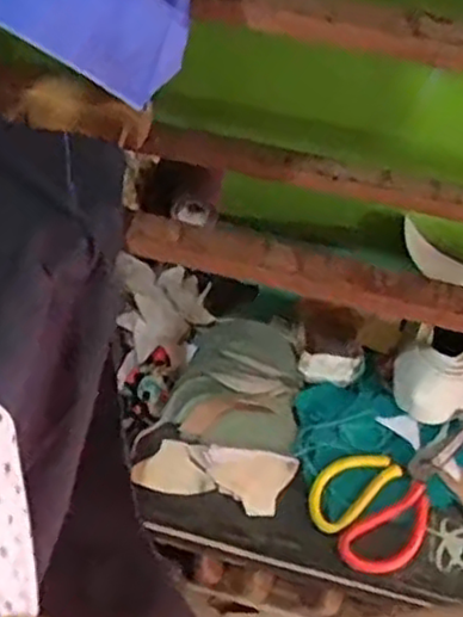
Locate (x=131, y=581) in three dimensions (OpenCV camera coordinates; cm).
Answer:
(-10.8, 29.4, 90.0)

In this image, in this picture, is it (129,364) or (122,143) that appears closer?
(122,143)

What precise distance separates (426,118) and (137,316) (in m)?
0.410

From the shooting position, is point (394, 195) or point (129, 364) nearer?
point (394, 195)

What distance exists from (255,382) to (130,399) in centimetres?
13.8

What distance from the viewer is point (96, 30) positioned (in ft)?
1.633

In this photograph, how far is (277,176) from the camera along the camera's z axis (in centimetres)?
83.2

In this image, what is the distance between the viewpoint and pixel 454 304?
682 millimetres

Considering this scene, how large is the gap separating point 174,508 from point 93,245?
0.286 meters

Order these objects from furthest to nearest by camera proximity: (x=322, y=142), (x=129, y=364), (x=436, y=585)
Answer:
1. (x=322, y=142)
2. (x=129, y=364)
3. (x=436, y=585)

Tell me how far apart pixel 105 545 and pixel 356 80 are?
0.589m

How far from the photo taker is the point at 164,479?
0.816 metres

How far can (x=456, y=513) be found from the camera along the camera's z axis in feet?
2.707

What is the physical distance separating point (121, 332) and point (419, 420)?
0.334 meters

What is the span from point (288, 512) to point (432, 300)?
0.267 meters

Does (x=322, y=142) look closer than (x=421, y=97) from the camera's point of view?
No

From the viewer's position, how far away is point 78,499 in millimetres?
878

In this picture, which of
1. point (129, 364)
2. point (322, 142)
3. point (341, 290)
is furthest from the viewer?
point (322, 142)

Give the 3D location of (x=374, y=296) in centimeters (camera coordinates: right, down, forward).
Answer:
(11.9, -1.1, 68.3)

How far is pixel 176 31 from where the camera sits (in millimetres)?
505

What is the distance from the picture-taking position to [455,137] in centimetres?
96.6

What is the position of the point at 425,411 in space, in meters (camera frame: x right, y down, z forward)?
(0.202, 0.106, 0.863)

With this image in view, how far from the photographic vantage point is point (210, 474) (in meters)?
0.828
